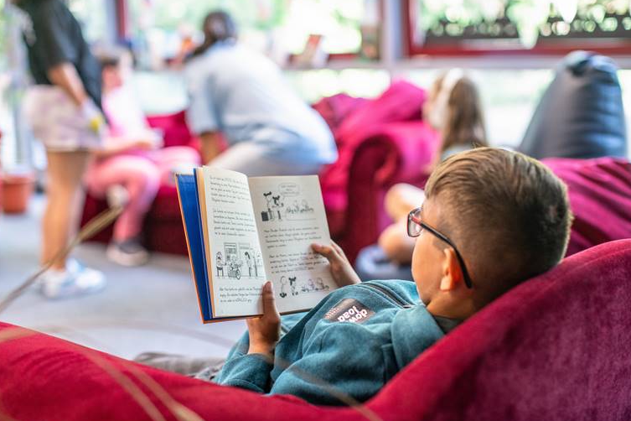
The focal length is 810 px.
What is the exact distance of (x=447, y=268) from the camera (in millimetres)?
1080

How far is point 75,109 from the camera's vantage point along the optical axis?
3.80 meters

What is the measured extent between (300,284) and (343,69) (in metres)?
3.84

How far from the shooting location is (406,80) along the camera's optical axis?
4397mm

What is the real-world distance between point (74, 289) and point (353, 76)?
2.23m

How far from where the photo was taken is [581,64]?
297 centimetres

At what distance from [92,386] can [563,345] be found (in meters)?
0.61

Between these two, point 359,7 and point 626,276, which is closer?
point 626,276

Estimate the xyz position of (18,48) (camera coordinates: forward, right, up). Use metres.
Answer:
(6.65, -2.45, 1.34)

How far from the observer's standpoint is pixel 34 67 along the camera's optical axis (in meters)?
3.83

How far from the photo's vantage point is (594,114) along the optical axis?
2852 millimetres

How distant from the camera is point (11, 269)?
441cm

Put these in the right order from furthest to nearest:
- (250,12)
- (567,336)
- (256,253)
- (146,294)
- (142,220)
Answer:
(250,12) → (142,220) → (146,294) → (256,253) → (567,336)

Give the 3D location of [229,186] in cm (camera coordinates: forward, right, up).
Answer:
(133, -14, 4)

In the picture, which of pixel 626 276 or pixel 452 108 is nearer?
pixel 626 276

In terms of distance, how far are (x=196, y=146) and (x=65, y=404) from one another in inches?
163

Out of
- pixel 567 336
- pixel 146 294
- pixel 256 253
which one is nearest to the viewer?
pixel 567 336

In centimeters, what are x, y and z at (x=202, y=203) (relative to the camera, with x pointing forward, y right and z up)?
(127, -18, 1)

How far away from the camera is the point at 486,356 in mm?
918

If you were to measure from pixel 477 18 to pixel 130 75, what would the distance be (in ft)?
7.76

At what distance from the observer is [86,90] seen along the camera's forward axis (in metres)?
3.86

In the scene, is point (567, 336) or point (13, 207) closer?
point (567, 336)

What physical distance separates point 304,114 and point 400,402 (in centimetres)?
288
